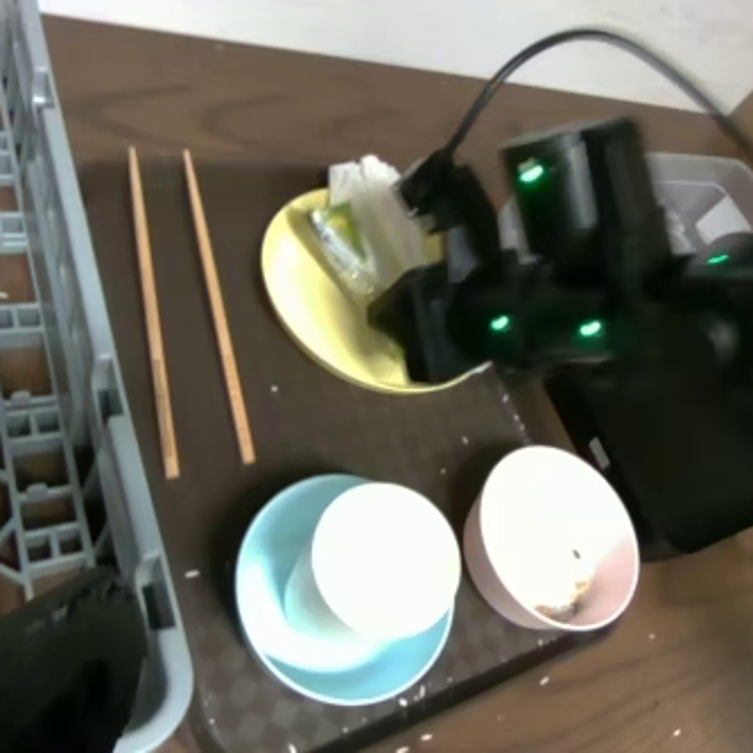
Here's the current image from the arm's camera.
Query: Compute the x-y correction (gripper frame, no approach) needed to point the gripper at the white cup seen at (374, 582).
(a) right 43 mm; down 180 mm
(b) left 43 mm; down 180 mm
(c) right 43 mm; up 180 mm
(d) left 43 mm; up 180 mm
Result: (b)
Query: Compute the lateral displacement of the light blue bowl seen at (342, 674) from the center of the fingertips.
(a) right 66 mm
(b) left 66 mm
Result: (b)
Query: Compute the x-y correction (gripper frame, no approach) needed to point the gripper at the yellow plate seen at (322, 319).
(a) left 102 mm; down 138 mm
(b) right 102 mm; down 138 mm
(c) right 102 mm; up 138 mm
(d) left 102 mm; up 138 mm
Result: (a)
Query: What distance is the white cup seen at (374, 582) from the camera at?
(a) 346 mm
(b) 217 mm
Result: (a)
